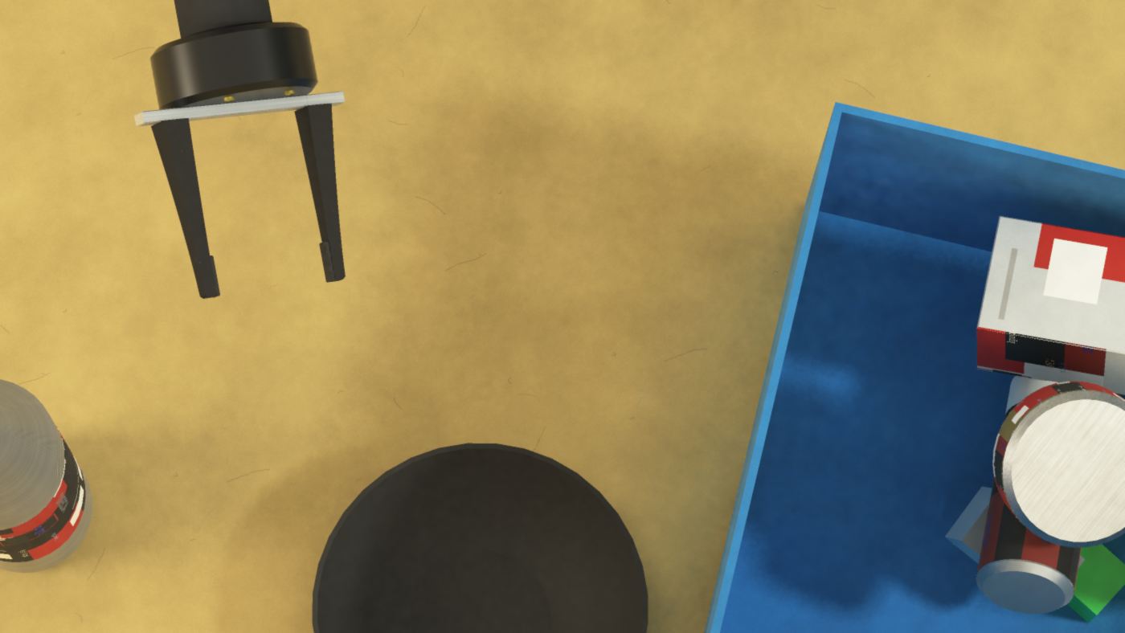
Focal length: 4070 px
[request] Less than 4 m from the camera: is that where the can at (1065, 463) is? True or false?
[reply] true
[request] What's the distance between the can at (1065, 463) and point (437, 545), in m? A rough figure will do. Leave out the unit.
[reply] 0.4
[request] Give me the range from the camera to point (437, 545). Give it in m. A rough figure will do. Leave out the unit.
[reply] 2.3
